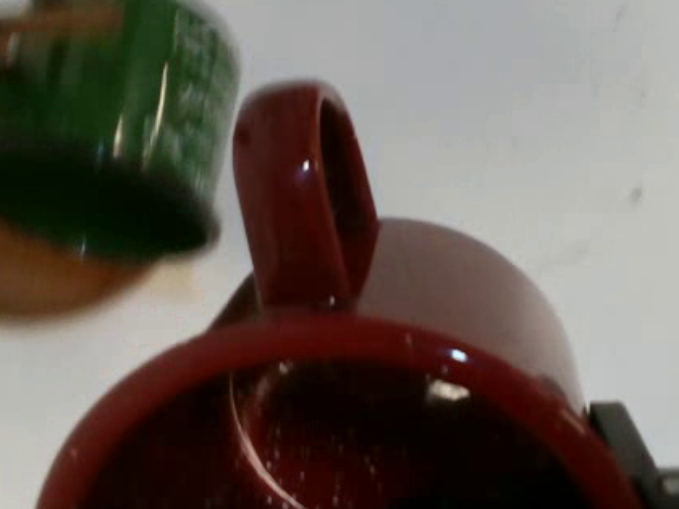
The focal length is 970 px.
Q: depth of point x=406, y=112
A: About 46.4 cm.
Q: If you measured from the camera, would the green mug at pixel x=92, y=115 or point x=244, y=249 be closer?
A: The green mug at pixel x=92, y=115.
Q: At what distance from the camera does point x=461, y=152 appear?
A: About 45.8 cm.
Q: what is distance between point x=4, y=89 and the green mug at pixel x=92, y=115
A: About 2.7 cm.
